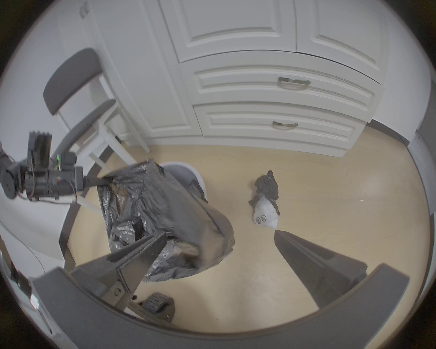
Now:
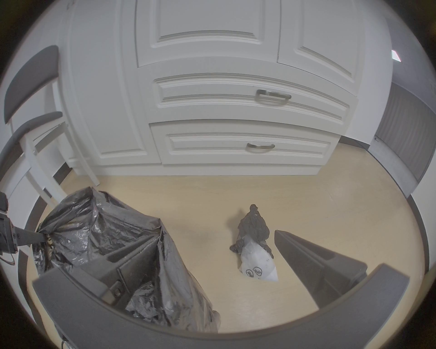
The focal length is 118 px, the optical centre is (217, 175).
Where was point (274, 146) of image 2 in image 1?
[297, 124]
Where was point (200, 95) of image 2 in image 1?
[232, 83]
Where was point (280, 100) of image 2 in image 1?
[300, 85]
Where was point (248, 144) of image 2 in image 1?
[273, 122]
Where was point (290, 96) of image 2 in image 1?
[309, 82]
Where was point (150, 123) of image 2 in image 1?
[193, 105]
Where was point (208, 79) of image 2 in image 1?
[237, 70]
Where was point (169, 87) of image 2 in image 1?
[206, 77]
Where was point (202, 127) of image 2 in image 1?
[235, 107]
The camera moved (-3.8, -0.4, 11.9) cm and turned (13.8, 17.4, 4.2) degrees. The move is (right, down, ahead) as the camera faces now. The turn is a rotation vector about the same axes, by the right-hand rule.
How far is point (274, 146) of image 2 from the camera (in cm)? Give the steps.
Same point in image 1: (297, 124)
Lens distortion: too large to triangulate
Depth by eye ≈ 41.4 cm
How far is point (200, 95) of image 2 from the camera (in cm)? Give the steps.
Same point in image 1: (232, 83)
Lens distortion: too large to triangulate
Depth by eye ≈ 29.7 cm
